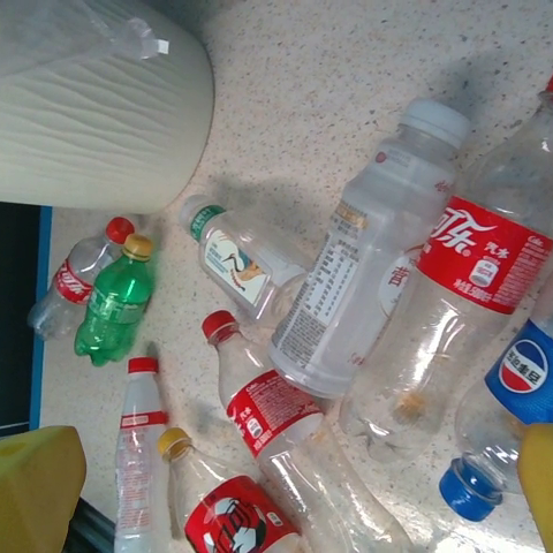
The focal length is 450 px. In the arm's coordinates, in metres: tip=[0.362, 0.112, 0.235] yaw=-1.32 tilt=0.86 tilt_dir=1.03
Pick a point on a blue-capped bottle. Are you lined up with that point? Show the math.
Blue-capped bottle: pixel (552, 380)
Spot straight below the gripper: (514, 379)
Gap right in the image ≈ 0.016 m
Gap up in the image ≈ 0.000 m
Image right, in the arm's axes = (cos(yaw), sin(yaw)) = (cos(-1.32), sin(-1.32)) = (0.248, -0.969)
Image up, in the arm's axes = (-sin(yaw), cos(yaw)) = (0.969, 0.248)
Move = gap right * image right + gap up * image up = 0.016 * (0.248, -0.969) + 0.000 * (0.969, 0.248) = (0.004, -0.016) m
New position = tip + move = (0.362, 0.112) + (0.004, -0.016) = (0.366, 0.096) m
Length of the move = sqrt(0.004^2 + (-0.016)^2) = 0.016 m
Lined up (within 0.02 m)? 0.016 < 0.02, so yes
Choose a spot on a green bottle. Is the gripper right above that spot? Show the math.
Green bottle: pixel (112, 305)
Spot straight below the gripper: (514, 379)
Gap right in the image ≈ -0.411 m
Gap up in the image ≈ 0.053 m
Image right, in the arm's axes = (cos(yaw), sin(yaw)) = (cos(-1.32), sin(-1.32)) = (0.248, -0.969)
Image up, in the arm's axes = (-sin(yaw), cos(yaw)) = (0.969, 0.248)
Move = gap right * image right + gap up * image up = -0.411 * (0.248, -0.969) + 0.053 * (0.969, 0.248) = (-0.051, 0.411) m
New position = tip + move = (0.362, 0.112) + (-0.051, 0.411) = (0.311, 0.523) m
Length of the move = sqrt((-0.051)^2 + 0.411^2) = 0.414 m
Lined up (within 0.02 m)? 0.414 >= 0.02, so no
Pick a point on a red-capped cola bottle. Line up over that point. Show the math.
Red-capped cola bottle: pixel (476, 277)
Spot straight below the gripper: (514, 379)
Gap right in the image ≈ -0.015 m
Gap up in the image ≈ 0.051 m
Image right, in the arm's axes = (cos(yaw), sin(yaw)) = (cos(-1.32), sin(-1.32)) = (0.248, -0.969)
Image up, in the arm's axes = (-sin(yaw), cos(yaw)) = (0.969, 0.248)
Move = gap right * image right + gap up * image up = -0.015 * (0.248, -0.969) + 0.051 * (0.969, 0.248) = (0.046, 0.027) m
New position = tip + move = (0.362, 0.112) + (0.046, 0.027) = (0.408, 0.139) m
Length of the move = sqrt(0.046^2 + 0.027^2) = 0.053 m
Lined up before the move (within 0.02 m)? 0.053 >= 0.02, so no
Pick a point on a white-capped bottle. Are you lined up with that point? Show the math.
White-capped bottle: pixel (368, 264)
Spot straight below the gripper: (514, 379)
Gap right in the image ≈ -0.079 m
Gap up in the image ≈ 0.064 m
Image right, in the arm's axes = (cos(yaw), sin(yaw)) = (cos(-1.32), sin(-1.32)) = (0.248, -0.969)
Image up, in the arm's axes = (-sin(yaw), cos(yaw)) = (0.969, 0.248)
Move = gap right * image right + gap up * image up = -0.079 * (0.248, -0.969) + 0.064 * (0.969, 0.248) = (0.042, 0.092) m
New position = tip + move = (0.362, 0.112) + (0.042, 0.092) = (0.404, 0.204) m
Length of the move = sqrt(0.042^2 + 0.092^2) = 0.101 m
Lined up (within 0.02 m)? 0.101 >= 0.02, so no
